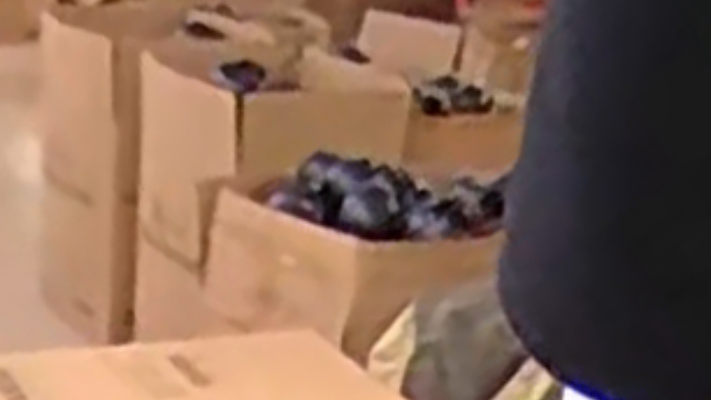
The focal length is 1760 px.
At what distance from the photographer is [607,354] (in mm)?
359

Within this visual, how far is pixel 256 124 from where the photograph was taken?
287.4 cm

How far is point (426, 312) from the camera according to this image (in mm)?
2540

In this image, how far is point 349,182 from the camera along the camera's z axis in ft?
8.75

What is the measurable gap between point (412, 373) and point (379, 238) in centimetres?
20.1

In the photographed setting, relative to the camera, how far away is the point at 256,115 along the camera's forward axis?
291.3cm

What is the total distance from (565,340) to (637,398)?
0.02 metres

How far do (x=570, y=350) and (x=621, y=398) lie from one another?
0.60 inches

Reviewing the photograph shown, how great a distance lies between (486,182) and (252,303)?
425 mm

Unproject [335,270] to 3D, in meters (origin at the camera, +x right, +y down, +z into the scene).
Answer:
(-0.027, 0.099, 2.477)

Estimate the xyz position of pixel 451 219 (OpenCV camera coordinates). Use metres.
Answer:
(0.142, 0.029, 2.593)

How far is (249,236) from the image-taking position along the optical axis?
2.69 m

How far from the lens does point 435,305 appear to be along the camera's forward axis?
8.360ft

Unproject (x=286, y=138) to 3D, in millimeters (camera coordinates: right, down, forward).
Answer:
(-110, -99, 2872)

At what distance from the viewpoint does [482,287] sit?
2583 millimetres

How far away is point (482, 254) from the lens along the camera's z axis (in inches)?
104.24
